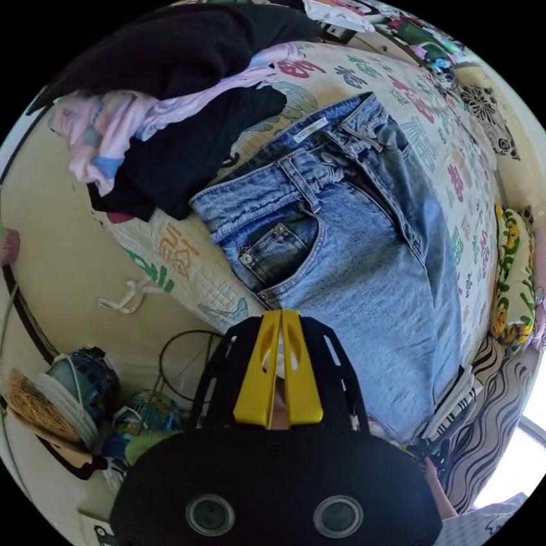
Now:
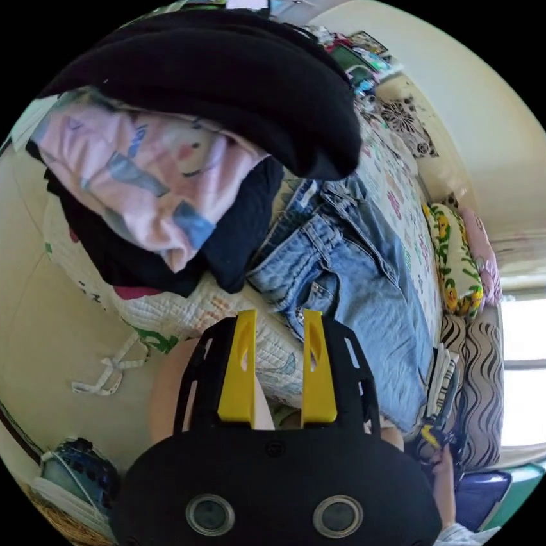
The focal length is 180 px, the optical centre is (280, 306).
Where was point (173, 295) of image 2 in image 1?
[140, 221]
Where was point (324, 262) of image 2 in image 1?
[306, 204]
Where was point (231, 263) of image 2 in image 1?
[163, 189]
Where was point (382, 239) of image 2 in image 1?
[410, 197]
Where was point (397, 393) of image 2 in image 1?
[391, 395]
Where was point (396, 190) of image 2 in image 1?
[463, 171]
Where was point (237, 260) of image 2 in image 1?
[172, 187]
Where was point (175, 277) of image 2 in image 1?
[129, 204]
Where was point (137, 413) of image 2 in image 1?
[147, 334]
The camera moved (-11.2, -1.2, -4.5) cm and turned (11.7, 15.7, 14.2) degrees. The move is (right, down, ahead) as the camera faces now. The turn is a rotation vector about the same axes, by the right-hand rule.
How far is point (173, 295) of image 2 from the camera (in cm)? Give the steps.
Same point in image 1: (140, 221)
Lens distortion: too large to triangulate
Depth ≈ 16.5 cm
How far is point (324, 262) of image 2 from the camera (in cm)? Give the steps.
Same point in image 1: (306, 204)
Lens distortion: too large to triangulate
Depth ≈ 25.4 cm
